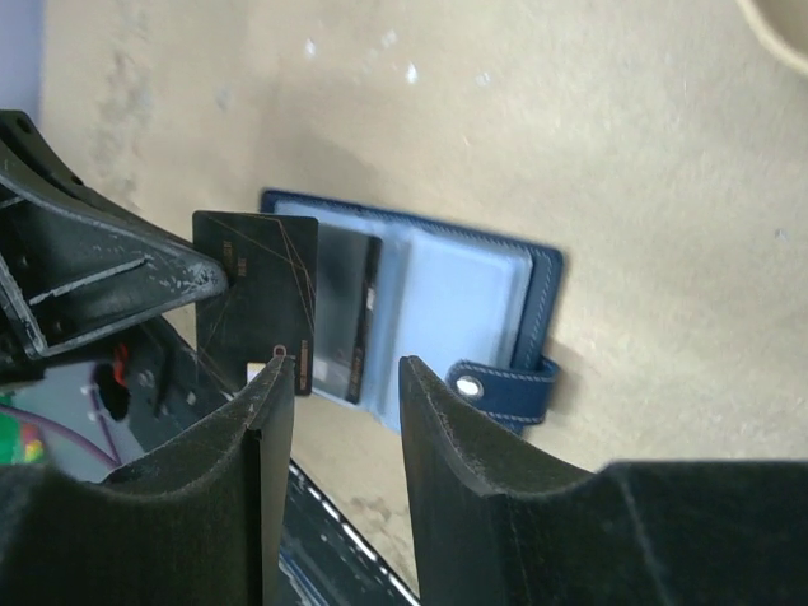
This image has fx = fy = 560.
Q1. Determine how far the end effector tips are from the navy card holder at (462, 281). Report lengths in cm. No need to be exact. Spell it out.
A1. nine centimetres

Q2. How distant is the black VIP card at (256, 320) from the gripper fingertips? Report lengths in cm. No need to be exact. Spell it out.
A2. ten centimetres

